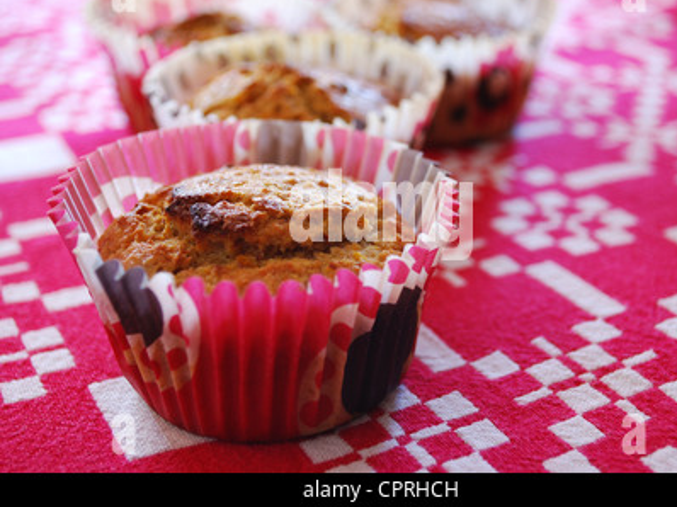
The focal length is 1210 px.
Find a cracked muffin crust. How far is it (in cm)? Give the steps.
Location: (256, 227)
Edge pixels: (99, 240), (398, 223)
Span in pixels = √((398 − 99)² + (240 − 223)²) = 299 px
Actual span ≈ 5.4 cm
Depth = focal length × actual span / span in pixels = 1210 × 5.4 / 299 = 21.9 cm
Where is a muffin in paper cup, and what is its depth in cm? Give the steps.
Location: (257, 325)
Edge pixels: (67, 247), (420, 312)
Span in pixels = √((420 − 67)² + (312 − 247)²) = 359 px
Actual span ≈ 6.2 cm
Depth = focal length × actual span / span in pixels = 1210 × 6.2 / 359 = 20.9 cm
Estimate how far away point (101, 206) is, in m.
0.236
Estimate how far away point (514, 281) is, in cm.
26.7
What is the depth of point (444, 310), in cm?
25.5
